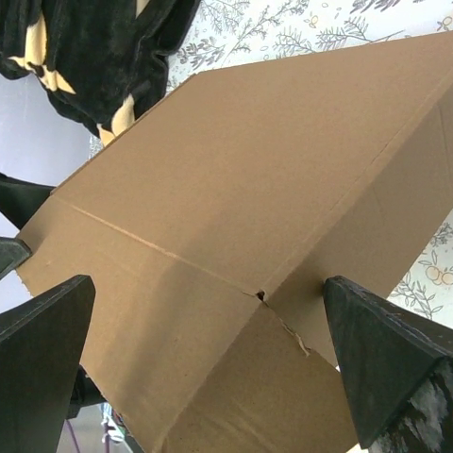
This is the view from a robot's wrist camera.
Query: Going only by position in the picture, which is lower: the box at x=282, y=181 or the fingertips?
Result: the fingertips
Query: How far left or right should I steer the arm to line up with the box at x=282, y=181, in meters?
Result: 0.032 meters right
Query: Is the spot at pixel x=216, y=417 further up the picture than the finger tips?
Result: no
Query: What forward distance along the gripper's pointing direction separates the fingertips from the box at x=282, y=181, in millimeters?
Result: roughly 49 millimeters
